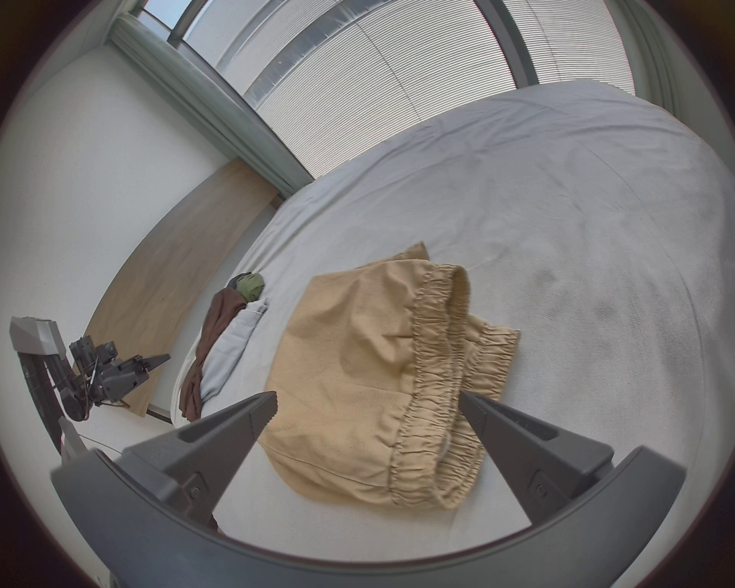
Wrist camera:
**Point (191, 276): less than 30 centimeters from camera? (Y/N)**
N

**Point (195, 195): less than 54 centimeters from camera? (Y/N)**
N

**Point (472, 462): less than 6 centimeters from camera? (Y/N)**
N

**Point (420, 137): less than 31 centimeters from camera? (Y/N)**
N

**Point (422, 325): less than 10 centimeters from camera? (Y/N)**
N

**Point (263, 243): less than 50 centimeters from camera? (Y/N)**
N

